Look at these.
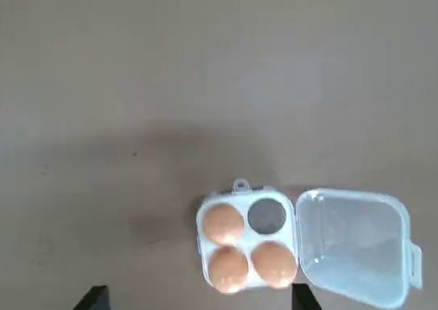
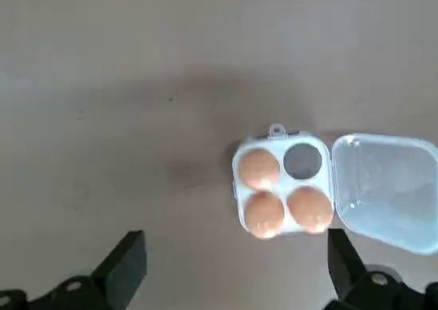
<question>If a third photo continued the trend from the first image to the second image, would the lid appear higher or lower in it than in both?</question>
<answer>Higher</answer>
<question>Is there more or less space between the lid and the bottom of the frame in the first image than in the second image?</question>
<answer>Less</answer>
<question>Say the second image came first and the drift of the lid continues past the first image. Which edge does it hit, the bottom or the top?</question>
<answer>The bottom</answer>
